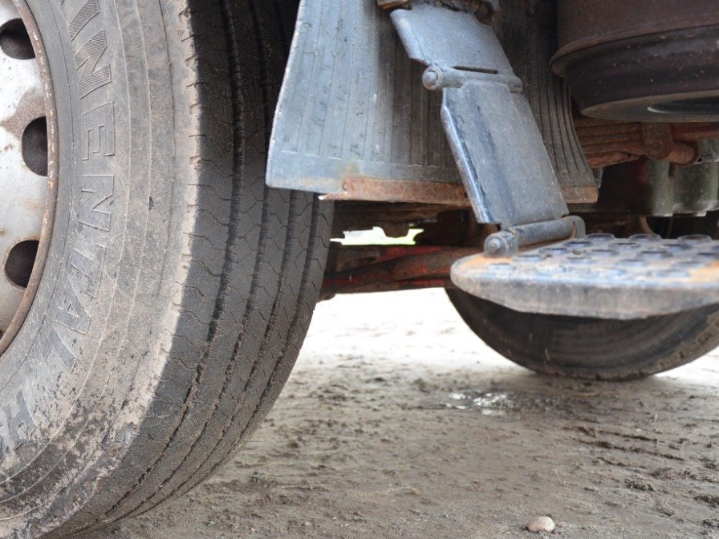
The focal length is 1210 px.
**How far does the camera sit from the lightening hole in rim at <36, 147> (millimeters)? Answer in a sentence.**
From the viewpoint of this photo, the lightening hole in rim at <36, 147> is 1568 mm away.

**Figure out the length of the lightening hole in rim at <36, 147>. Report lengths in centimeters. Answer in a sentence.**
In real life, the lightening hole in rim at <36, 147> is about 7.3 cm long.

